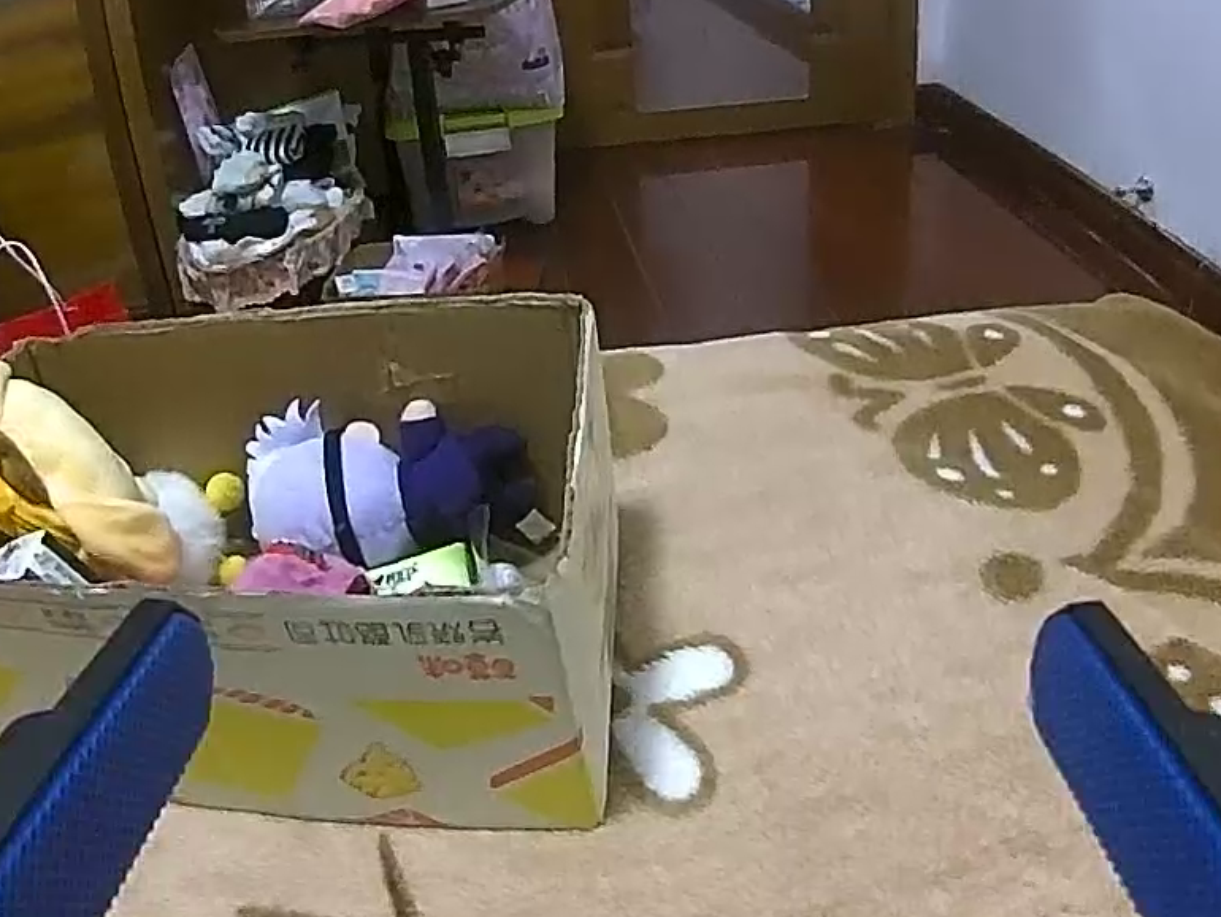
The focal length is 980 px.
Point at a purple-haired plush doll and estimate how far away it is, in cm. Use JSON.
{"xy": [367, 503], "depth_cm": 33.5}
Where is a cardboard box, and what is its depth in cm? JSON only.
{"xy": [463, 711], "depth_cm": 24.2}
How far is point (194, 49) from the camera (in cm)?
141.0
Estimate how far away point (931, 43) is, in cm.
209.3
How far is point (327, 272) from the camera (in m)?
1.350
